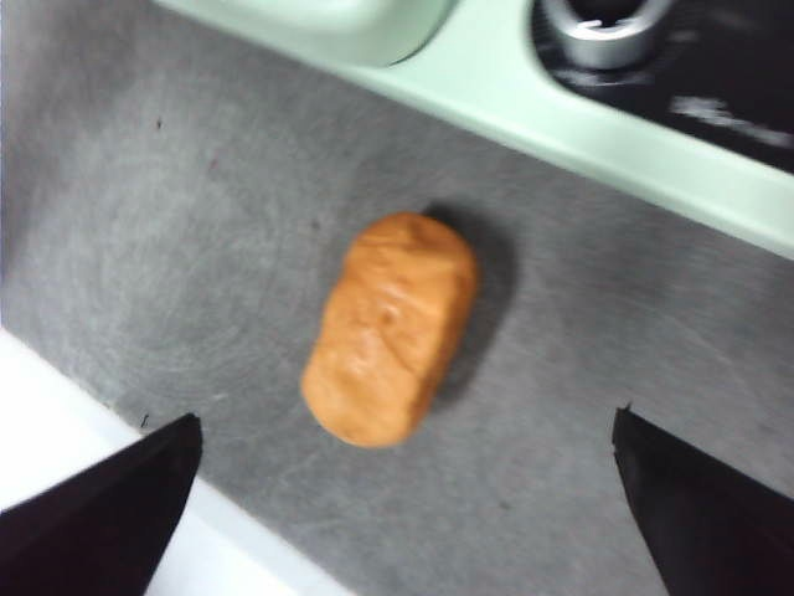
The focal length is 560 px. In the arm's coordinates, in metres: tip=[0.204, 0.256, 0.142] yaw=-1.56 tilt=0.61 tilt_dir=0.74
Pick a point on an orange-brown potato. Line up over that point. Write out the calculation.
Orange-brown potato: pixel (398, 304)
Spot straight below the gripper: (526, 388)
Error right in the picture ~ -0.034 m
Error up in the picture ~ 0.031 m
Picture right, in the arm's axes = (cos(yaw), sin(yaw)) = (cos(-1.56), sin(-1.56)) = (0.011, -1.000)
Picture up, in the arm's axes = (-sin(yaw), cos(yaw)) = (1.000, 0.011)
Move = error right * picture right + error up * picture up = -0.034 * (0.011, -1.000) + 0.031 * (1.000, 0.011) = (0.031, 0.034) m
Target = tip + move = (0.204, 0.256) + (0.031, 0.034) = (0.235, 0.290) m
Distance to move = sqrt(0.031**2 + 0.034**2) = 0.046 m
Lined up before moving (within 0.02 m)? 0.046 >= 0.02, so no
